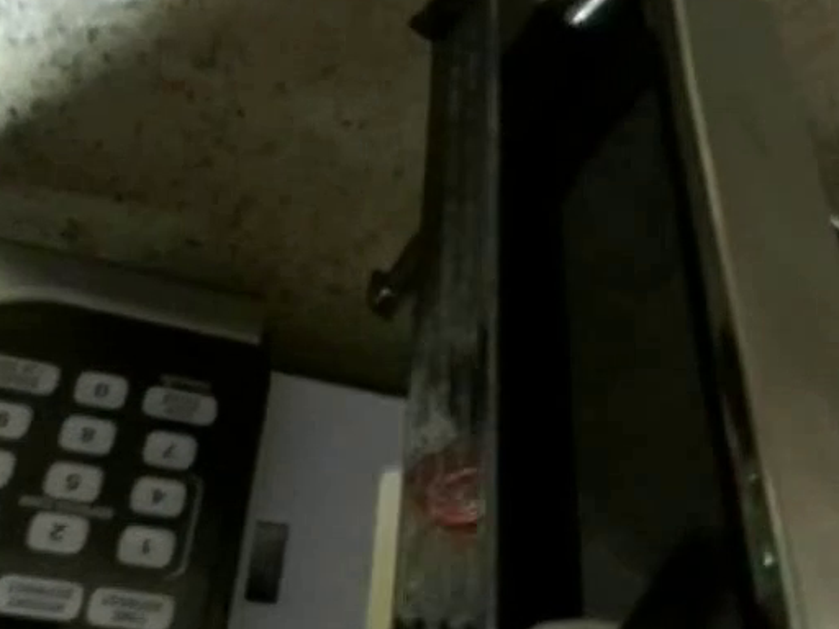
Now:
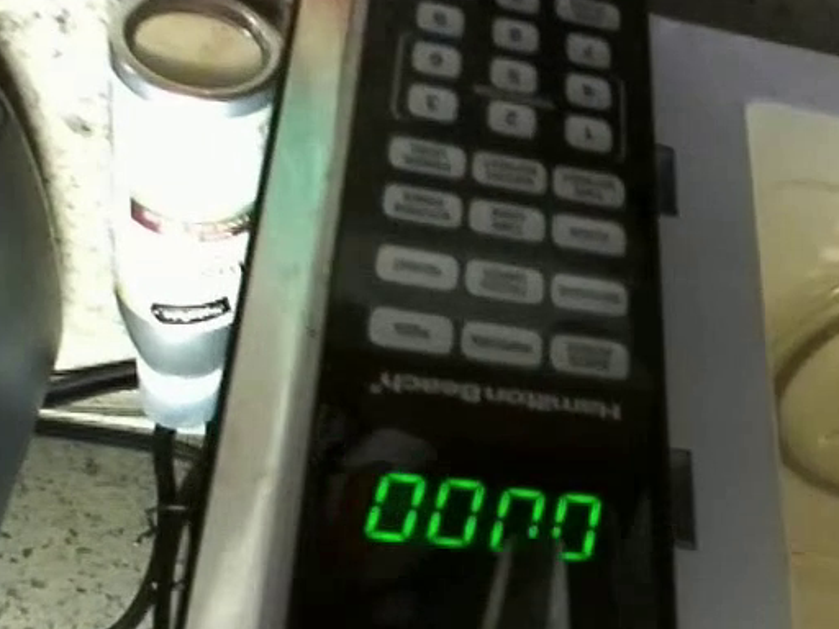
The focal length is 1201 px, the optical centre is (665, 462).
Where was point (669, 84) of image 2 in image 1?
[283, 462]
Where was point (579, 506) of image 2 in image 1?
out of view
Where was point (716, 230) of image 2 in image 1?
[319, 621]
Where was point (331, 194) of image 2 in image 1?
out of view
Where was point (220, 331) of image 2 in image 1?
out of view
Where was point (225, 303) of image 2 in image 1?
out of view
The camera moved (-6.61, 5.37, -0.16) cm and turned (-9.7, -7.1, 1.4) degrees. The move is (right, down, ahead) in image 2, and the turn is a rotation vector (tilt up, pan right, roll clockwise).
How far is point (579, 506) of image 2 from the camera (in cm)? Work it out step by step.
In image 1: out of view, so can't triangulate
Estimated depth ≈ 23.7 cm
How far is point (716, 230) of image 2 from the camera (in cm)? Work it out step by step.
In image 1: (319, 621)
Lens distortion: small
Corrected for the turn = (319, 621) rotated by (9.7, 7.1, -1.4) degrees = (479, 421)
Shift in x = 479 − 716 = -237 px
Pixels from centre = 479 − 665 = -186 px
Depth = (focal length × move right − pixels from centre × move ahead) ÷ shift = (1201 × (-6.61) − (-186) × (-0.16)) ÷ (-237) = (-7938.61 − 29.76) ÷ (-237) = -7968.37 ÷ (-237) = 33.6 cm
